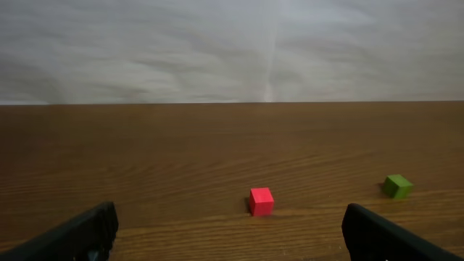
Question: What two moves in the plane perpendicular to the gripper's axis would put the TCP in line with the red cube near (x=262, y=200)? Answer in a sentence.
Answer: Aligning the claw with the red cube near (x=262, y=200) in gripper coordinates takes 41 mm right and 148 mm down.

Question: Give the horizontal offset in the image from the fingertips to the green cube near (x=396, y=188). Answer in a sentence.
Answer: Lining my fingers up with the green cube near (x=396, y=188) takes a sideways move of 258 mm right.

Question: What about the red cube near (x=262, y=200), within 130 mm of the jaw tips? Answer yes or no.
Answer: no

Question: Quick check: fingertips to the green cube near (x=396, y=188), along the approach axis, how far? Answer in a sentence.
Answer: The forward distance from the fingertips along the tool axis to the green cube near (x=396, y=188) is 222 mm.

